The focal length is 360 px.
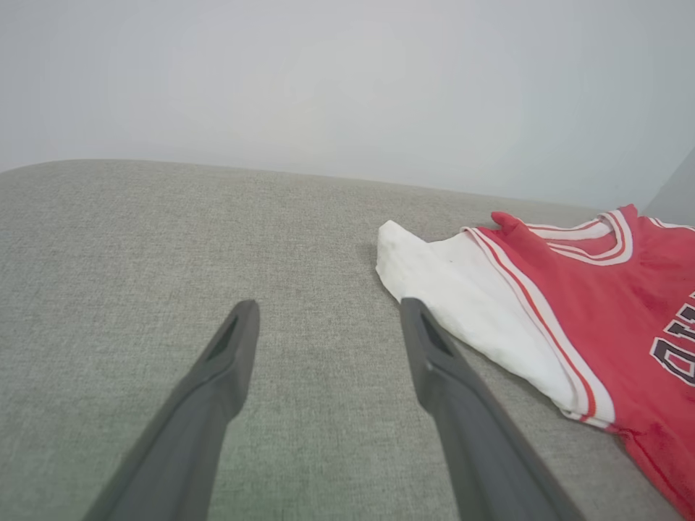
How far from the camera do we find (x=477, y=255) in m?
0.264

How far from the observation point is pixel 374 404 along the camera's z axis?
17.3 cm

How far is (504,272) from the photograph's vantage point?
0.250 metres

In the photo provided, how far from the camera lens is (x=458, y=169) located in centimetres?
57.9

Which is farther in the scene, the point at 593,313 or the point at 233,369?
the point at 593,313

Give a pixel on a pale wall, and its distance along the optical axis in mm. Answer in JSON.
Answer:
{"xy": [306, 79], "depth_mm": 451}

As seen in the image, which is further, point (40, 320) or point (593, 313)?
point (593, 313)

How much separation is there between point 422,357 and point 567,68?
1.924 feet

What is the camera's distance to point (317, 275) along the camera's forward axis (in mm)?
231

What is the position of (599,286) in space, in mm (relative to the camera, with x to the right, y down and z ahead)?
(185, 19, 265)

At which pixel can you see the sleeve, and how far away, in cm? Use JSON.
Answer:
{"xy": [474, 296], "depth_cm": 21.1}

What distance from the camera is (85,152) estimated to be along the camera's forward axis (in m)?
0.467

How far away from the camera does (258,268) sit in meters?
0.228

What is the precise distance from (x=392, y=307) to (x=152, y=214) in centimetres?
18.7

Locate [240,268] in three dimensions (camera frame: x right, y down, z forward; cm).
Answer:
(-6.9, 0.5, 22.6)

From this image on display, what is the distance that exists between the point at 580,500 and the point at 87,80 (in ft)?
1.930

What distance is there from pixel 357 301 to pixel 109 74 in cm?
43.2

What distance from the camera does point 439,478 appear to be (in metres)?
0.155

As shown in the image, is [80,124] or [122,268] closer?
[122,268]
